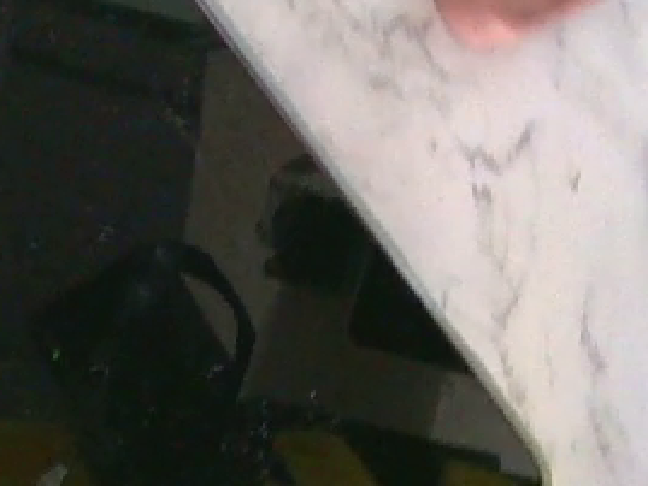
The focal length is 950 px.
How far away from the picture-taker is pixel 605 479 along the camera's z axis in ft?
0.716

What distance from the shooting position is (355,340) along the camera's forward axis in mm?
149

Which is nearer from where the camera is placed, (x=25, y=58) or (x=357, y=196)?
(x=25, y=58)

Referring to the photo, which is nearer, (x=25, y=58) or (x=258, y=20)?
(x=25, y=58)

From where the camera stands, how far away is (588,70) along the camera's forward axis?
224 millimetres

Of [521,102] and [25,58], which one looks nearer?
[25,58]

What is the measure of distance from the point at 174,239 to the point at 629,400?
148mm

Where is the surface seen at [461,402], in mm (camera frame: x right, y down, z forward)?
(24, 29, 172)

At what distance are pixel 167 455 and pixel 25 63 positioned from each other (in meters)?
0.051

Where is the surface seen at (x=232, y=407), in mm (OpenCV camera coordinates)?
(-13, 22, 127)

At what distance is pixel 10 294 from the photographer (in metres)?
0.101

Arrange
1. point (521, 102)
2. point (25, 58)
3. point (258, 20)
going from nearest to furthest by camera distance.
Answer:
point (25, 58)
point (258, 20)
point (521, 102)

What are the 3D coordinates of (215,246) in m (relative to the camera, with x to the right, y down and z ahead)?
(-0.015, 0.001, 0.126)

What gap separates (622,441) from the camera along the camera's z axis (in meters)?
0.227

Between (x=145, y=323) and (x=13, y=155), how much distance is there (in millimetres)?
27

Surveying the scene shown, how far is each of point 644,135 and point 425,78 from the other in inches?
3.80

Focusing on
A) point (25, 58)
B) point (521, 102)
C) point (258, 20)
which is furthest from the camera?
point (521, 102)

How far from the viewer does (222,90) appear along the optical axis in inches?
5.09

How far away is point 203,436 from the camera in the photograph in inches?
4.83

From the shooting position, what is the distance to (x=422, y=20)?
0.567 feet

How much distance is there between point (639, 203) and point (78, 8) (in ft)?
0.560

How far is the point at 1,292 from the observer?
3.92 inches

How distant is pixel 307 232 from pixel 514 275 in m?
0.065
